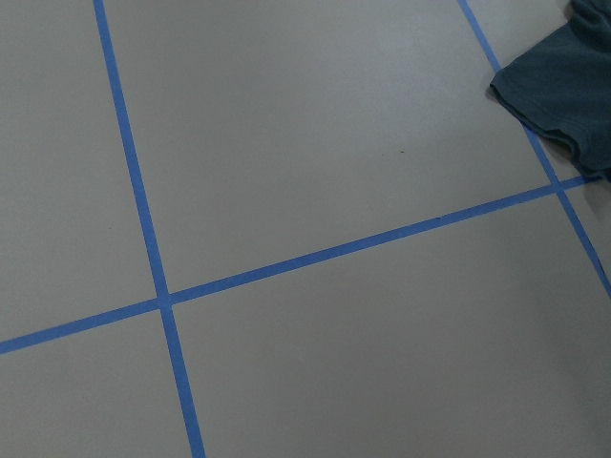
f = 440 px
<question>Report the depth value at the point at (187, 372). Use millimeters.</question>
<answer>approximately 373 millimeters</answer>
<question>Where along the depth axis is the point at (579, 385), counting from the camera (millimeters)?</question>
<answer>approximately 397 millimeters</answer>
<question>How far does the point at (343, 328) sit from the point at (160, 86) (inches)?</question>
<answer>approximately 11.9 inches</answer>
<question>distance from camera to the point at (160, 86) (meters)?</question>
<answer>approximately 0.453 meters</answer>
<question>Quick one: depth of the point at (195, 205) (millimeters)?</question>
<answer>approximately 418 millimeters</answer>
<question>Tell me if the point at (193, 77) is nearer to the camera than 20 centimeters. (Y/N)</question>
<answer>N</answer>
